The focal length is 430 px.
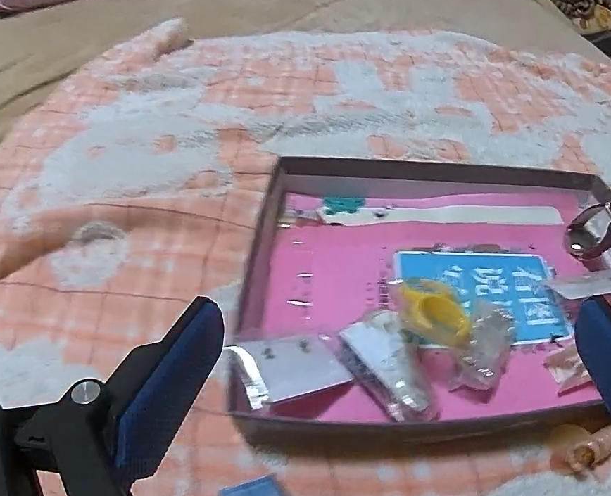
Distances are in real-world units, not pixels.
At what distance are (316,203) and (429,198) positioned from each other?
10.0 centimetres

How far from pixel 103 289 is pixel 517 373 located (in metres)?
0.297

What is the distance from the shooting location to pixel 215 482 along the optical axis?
21.1 centimetres

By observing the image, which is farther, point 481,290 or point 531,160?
point 531,160

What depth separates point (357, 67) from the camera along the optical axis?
593 mm

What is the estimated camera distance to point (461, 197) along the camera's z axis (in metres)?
0.365

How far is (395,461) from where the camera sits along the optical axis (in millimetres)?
217

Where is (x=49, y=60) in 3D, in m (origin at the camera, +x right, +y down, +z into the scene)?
(-0.540, -0.342, 0.708)

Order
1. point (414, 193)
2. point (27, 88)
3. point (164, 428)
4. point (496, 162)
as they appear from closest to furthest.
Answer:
point (164, 428) → point (414, 193) → point (496, 162) → point (27, 88)

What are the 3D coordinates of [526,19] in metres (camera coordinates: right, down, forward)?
(0.547, -0.577, 0.882)

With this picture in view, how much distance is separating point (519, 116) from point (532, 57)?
272 millimetres

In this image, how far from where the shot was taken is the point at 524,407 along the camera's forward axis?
230 millimetres

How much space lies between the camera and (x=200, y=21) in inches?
32.37

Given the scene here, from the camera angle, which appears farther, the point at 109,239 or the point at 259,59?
the point at 259,59

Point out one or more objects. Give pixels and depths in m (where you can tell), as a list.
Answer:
- dark red watch [595, 229]: 0.315 m
- shallow box [454, 174]: 0.359 m
- peach coil hair tie [591, 447]
- clear bag [433, 310]

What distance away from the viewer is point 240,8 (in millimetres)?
889

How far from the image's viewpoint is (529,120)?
1.606 ft

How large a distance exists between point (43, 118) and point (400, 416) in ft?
1.839
